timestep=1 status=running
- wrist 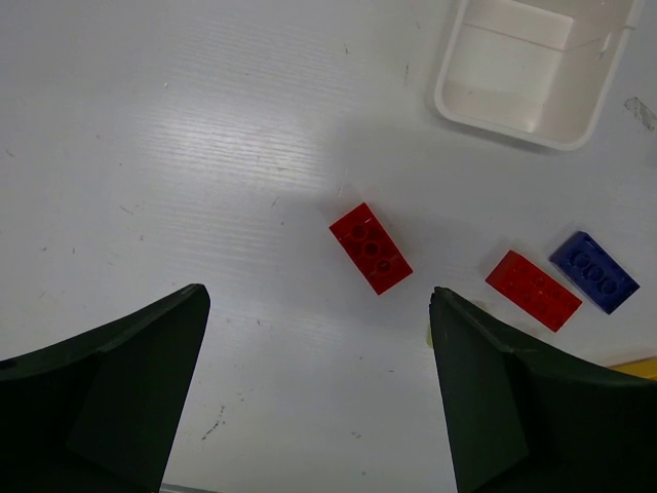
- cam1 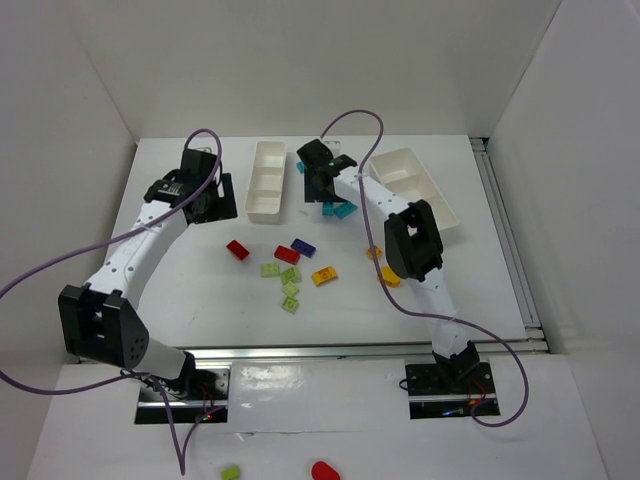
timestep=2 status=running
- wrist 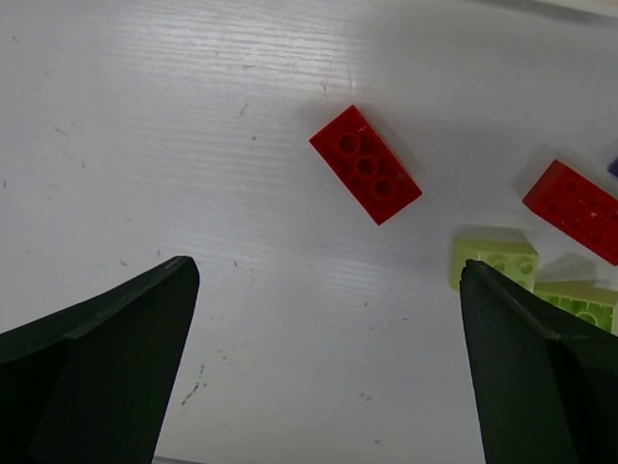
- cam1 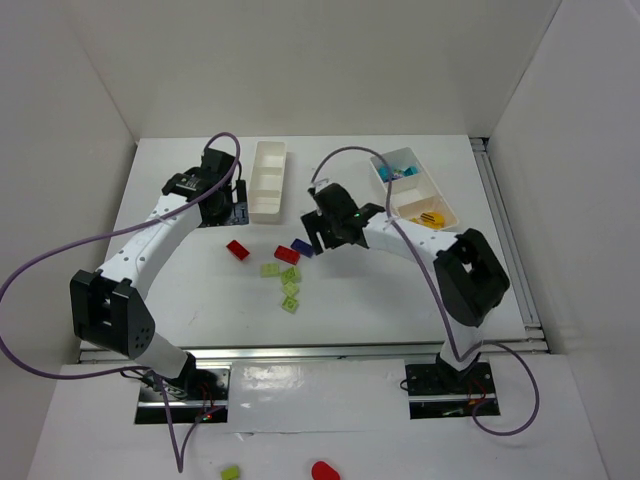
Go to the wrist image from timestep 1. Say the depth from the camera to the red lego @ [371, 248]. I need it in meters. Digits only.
0.293

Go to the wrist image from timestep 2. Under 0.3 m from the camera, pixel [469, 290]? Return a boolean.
True

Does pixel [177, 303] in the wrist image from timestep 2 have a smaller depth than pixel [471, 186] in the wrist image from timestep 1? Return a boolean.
True

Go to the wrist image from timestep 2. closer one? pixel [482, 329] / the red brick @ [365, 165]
pixel [482, 329]

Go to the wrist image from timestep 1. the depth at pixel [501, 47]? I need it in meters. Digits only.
0.279

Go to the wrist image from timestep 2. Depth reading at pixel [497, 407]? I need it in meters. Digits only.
0.106

